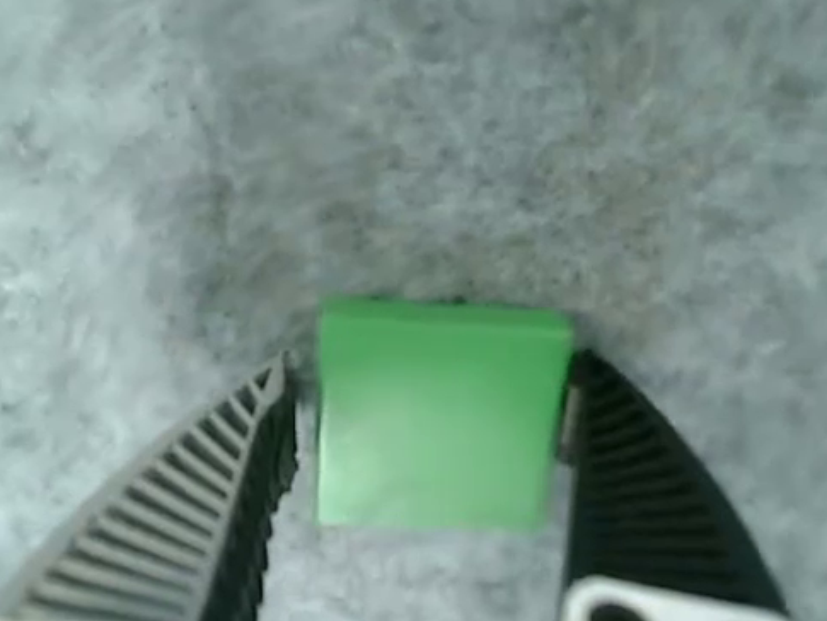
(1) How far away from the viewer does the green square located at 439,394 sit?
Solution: approx. 11.2 centimeters
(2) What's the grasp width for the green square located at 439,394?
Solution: approx. 3.5 centimeters
